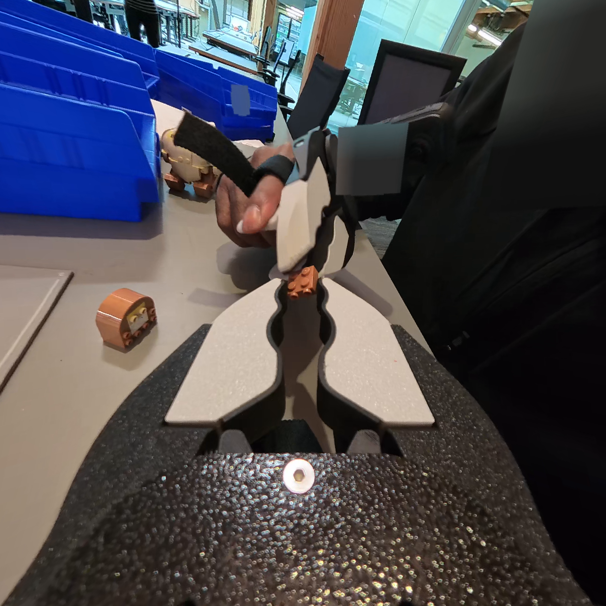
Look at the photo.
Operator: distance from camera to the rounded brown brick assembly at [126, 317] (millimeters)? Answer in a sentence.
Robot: The estimated depth of the rounded brown brick assembly at [126, 317] from the camera is 161 mm.
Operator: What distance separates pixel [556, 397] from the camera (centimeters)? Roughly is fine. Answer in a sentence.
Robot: Relative to the camera, pixel [556, 397] sits at a depth of 18 cm.
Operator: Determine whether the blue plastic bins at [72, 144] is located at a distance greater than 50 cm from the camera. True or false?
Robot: false
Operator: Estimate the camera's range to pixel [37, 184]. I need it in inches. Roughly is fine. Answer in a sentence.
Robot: The camera is separated from pixel [37, 184] by 8 in.
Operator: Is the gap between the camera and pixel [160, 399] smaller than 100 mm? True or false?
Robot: true
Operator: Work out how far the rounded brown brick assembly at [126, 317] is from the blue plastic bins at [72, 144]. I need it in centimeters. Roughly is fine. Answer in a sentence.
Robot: Measured in 3D, the distance from the rounded brown brick assembly at [126, 317] to the blue plastic bins at [72, 144] is 15 cm.
